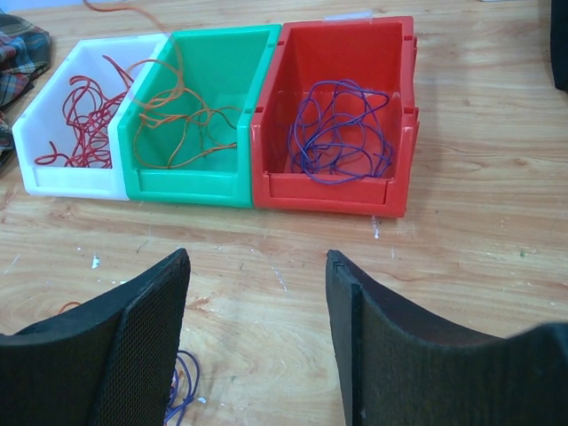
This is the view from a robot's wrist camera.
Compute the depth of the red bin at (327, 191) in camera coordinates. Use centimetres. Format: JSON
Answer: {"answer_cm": 29.6}
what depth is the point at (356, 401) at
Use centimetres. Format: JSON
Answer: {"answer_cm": 9.5}
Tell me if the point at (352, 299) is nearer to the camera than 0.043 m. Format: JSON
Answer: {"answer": false}
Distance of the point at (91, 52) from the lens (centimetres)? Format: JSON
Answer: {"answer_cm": 41.9}
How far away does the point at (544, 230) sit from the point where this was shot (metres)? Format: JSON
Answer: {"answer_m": 0.290}
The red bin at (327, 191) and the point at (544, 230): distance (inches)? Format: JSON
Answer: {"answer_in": 6.5}
